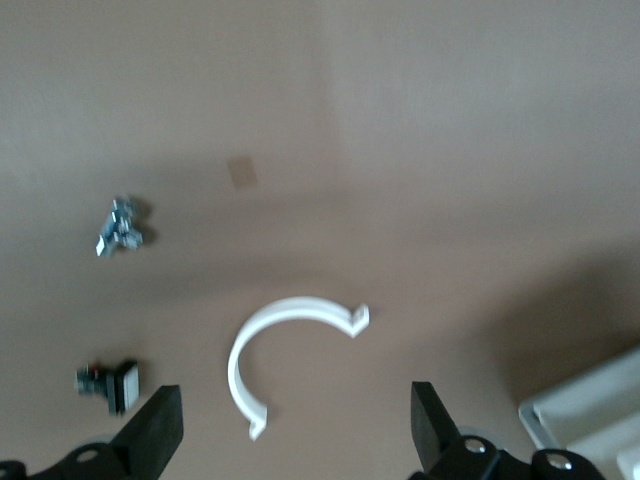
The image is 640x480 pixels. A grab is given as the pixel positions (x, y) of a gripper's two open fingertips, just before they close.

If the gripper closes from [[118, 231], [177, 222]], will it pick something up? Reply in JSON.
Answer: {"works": false, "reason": "finger_hits_object"}

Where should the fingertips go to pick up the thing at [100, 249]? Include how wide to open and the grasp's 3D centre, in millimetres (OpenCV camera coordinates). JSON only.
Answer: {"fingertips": [[91, 234], [148, 220]], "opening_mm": 58, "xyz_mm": [-199, -16, 377]}

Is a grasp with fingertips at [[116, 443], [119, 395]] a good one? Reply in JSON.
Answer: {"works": false, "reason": "finger_hits_object"}

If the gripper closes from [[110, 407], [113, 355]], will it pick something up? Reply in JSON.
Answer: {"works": true}

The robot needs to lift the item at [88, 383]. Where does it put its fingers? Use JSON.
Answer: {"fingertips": [[119, 351], [126, 414]]}

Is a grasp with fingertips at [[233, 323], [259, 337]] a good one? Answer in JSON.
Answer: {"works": true}

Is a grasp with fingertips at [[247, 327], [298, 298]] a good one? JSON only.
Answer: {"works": false, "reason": "finger_hits_object"}

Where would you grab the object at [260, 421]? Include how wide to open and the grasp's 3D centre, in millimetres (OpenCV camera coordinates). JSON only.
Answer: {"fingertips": [[236, 317], [262, 336]], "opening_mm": 34, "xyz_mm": [-79, 88, 415]}

